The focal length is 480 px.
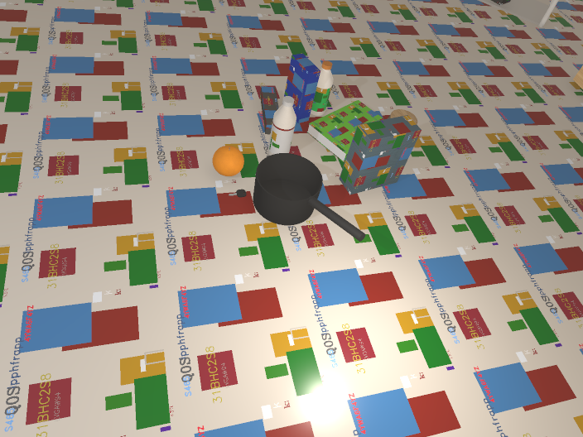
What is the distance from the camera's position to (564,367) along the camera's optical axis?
3.580 ft

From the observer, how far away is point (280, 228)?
1215mm

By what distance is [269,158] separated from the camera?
1.242m

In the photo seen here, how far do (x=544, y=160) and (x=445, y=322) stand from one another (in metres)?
0.812

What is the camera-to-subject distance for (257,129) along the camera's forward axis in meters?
1.443

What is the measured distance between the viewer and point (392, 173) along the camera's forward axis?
134.7cm

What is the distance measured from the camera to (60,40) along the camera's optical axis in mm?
1563

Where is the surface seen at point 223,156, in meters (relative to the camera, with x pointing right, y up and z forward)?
(-0.177, 0.160, 1.243)

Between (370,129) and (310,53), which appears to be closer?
(370,129)

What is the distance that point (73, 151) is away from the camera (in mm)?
1263

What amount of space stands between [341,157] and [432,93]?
0.563 metres

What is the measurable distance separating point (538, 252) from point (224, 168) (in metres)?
0.888

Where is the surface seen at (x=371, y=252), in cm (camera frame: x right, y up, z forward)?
(20.3, -8.5, 121.4)

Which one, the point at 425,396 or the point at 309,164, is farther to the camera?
the point at 309,164

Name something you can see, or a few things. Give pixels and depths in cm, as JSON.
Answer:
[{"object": "box", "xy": [268, 106], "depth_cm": 146.5}, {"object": "pot", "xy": [292, 185], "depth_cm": 131.2}, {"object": "book", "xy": [341, 127], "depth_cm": 146.3}]

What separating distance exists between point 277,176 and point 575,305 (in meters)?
0.840

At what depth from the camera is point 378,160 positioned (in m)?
1.264

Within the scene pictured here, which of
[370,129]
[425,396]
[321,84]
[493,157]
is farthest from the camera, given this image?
[493,157]
